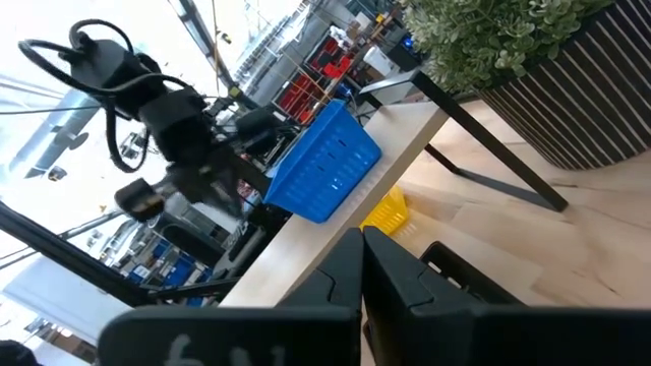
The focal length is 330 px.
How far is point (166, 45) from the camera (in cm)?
292.9
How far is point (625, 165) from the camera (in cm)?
26.6
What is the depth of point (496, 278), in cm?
30.0
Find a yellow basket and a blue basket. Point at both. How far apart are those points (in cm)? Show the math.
Yellow basket: pixel (390, 214), depth ≈ 51.1 cm
Blue basket: pixel (329, 162), depth ≈ 28.4 cm
Offset across the image ≈ 11.6 cm
Depth offset = 51.1 − 28.4 = 22.7 cm
Total distance = √(offset across the image² + depth offset²) = √(11.6² + 22.7²) = 25.5 cm
